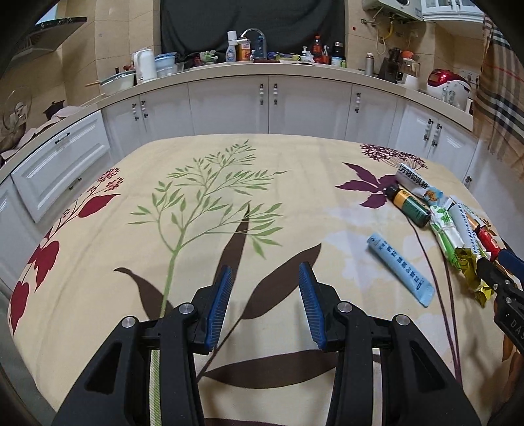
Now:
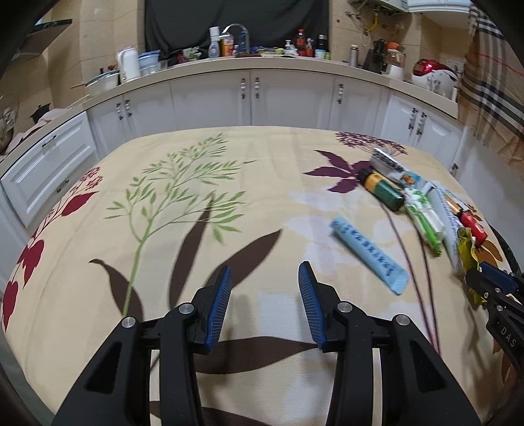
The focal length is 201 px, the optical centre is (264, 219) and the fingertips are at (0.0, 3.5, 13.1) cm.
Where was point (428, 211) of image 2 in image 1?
[450, 229]
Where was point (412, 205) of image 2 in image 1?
[436, 223]
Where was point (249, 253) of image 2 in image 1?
[290, 267]
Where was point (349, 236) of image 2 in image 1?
[385, 252]
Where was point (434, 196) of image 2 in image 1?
[456, 213]
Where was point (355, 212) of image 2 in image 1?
[386, 227]
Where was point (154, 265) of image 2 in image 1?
[191, 278]
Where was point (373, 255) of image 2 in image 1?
[405, 270]
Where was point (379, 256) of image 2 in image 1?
[410, 271]
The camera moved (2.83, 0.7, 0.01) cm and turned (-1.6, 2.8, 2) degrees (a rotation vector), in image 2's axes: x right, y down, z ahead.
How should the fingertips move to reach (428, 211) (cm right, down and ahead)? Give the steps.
Same point in image 1: (450, 229)
Lens distortion: too large to triangulate
Depth by eye ≈ 16.7 cm
Right of the camera ≈ 18.0 cm
Down from the camera ≈ -0.9 cm
Offset = (right, down, depth) - fingertips = (18.0, -0.9, 16.7) - (0.0, 3.5, 13.1) = (18.0, -4.4, 3.6) cm
Between the fingers? no
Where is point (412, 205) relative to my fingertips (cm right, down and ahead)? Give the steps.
Same point in image 1: (436, 223)
Lens distortion: too large to triangulate
Depth by eye ≈ 18.3 cm
Right of the camera ≈ 16.9 cm
Down from the camera ≈ -1.7 cm
Offset = (right, down, depth) - fingertips = (16.9, -1.7, 18.3) - (0.0, 3.5, 13.1) = (16.9, -5.2, 5.2) cm
Between the fingers? no
